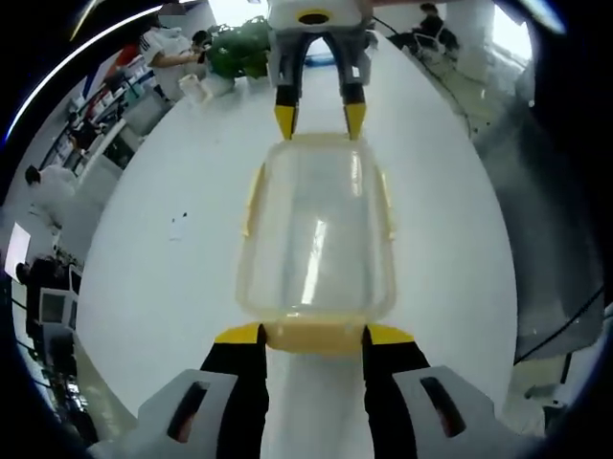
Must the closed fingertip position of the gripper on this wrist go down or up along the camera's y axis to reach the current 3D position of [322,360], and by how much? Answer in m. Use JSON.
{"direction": "down", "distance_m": 0.104}

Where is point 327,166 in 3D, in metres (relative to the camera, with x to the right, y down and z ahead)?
(0.018, -0.078, 0.244)

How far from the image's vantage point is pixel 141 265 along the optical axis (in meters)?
0.313

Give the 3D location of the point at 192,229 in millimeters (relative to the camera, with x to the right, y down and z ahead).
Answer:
(-216, 1, 323)

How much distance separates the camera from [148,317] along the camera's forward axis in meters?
0.258

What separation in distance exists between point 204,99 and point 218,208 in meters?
0.662

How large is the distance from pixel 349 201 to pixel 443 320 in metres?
0.194

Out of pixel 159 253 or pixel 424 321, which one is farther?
pixel 159 253

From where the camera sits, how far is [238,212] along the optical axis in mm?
319

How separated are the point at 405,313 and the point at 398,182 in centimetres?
19.6

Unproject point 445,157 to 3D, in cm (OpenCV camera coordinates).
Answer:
(25.1, -13.5, 30.4)

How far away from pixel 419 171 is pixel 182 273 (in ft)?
1.424

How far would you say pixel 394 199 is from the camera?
11.12 inches

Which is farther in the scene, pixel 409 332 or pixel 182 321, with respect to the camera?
pixel 182 321

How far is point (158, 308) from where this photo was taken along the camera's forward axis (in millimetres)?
264

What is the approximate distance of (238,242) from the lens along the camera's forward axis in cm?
29.4

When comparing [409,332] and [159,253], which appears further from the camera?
[159,253]

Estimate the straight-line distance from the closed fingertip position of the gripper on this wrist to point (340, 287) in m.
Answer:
0.085

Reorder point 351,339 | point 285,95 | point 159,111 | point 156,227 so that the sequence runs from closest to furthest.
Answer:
point 351,339 → point 285,95 → point 156,227 → point 159,111

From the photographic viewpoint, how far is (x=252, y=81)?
2.019 ft

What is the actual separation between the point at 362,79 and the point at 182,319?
0.400 m

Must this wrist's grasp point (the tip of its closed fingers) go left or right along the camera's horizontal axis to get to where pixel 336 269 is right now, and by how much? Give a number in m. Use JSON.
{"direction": "right", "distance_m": 0.028}

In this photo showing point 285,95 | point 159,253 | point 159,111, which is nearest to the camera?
point 285,95

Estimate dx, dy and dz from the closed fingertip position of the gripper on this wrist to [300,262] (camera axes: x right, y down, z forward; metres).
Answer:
(-0.011, -0.014, 0.094)

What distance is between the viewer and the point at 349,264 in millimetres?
209

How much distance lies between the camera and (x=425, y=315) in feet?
0.674

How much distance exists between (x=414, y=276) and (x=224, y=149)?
45.0 centimetres
